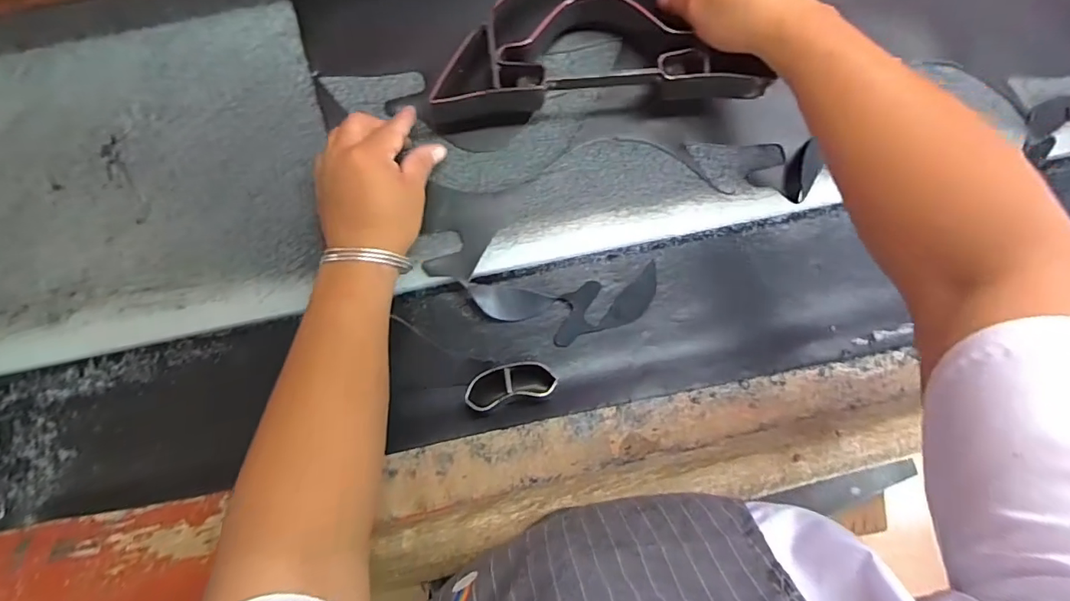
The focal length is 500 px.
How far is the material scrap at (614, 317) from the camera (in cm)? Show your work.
Opposite edges: (553, 343), (655, 262)
Actual size ~ 12.2 cm
Size in the image = sqrt((655 - 553)**2 + (343 - 262)**2) = 130 px
Distance from the camera = focal length * actual size / size in the image = 500 * 12.2 / 130 = 46.9 cm
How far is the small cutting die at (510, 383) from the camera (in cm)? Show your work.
Opposite edges: (464, 401), (557, 378)
Actual size ~ 8.4 cm
Size in the image = sqrt((557 - 464)**2 + (401 - 378)**2) = 96 px
Distance from the camera = focal length * actual size / size in the image = 500 * 8.4 / 96 = 43.8 cm
